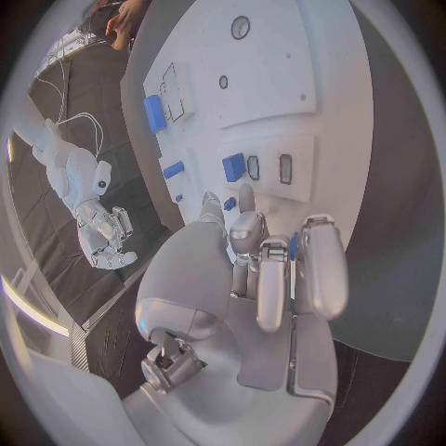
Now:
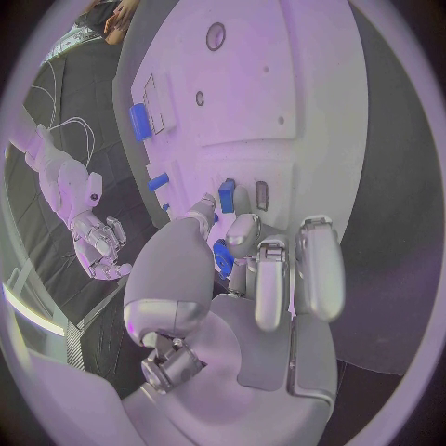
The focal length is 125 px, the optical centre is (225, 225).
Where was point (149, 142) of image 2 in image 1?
[162, 134]
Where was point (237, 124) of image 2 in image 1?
[261, 102]
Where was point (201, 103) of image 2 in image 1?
[224, 86]
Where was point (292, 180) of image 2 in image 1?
[314, 152]
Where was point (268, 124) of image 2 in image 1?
[290, 101]
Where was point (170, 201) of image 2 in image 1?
[184, 191]
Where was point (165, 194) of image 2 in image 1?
[179, 184]
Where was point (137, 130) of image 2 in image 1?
[152, 121]
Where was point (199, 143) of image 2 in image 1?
[220, 125]
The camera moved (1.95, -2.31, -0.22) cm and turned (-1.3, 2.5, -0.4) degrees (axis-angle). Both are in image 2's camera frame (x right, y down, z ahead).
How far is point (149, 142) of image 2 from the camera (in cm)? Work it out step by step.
Same point in image 1: (162, 134)
Lens distortion: too large to triangulate
Depth by eye ≈ 23.3 cm
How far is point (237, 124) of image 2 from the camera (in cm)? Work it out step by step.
Same point in image 1: (261, 102)
Lens distortion: too large to triangulate
Depth by eye ≈ 9.2 cm
